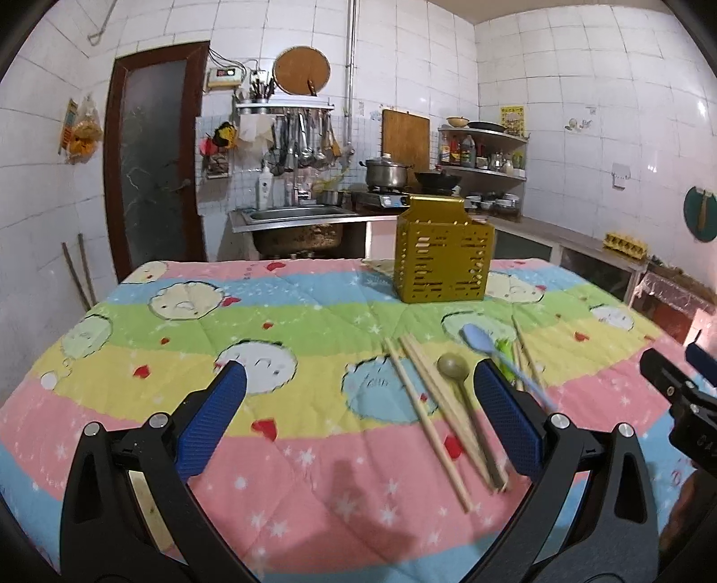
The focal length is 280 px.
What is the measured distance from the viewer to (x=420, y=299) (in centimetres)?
43.4

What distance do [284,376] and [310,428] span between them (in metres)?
0.073

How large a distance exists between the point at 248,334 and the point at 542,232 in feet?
5.211

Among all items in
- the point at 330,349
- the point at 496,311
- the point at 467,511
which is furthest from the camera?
the point at 496,311

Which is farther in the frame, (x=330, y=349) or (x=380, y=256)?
(x=380, y=256)

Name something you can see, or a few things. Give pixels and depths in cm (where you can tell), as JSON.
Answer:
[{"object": "door", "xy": [153, 171], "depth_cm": 117.0}, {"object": "yellow slotted utensil holder", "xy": [442, 255], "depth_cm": 41.0}, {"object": "sink", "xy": [296, 215]}, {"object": "striped cartoon cloth", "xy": [224, 323], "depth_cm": 34.2}, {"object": "pot", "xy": [386, 175], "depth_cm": 143.5}, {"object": "brown spoon", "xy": [453, 367], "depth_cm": 27.2}]

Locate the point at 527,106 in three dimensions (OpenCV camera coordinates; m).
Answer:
(1.368, -1.448, 1.585)

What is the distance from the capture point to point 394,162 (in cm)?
142.9

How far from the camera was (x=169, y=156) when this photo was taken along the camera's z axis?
1190mm

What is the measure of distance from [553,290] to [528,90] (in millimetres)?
2148

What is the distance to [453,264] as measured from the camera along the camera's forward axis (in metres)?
0.418

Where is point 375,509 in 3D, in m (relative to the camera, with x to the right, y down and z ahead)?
(0.011, 0.148, 0.139)

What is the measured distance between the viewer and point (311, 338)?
330 mm

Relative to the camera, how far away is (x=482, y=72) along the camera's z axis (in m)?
1.810

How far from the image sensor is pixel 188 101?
1097 millimetres

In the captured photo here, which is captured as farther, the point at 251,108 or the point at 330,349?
the point at 251,108

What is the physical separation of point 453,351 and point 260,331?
0.786ft

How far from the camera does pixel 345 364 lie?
28.7 cm
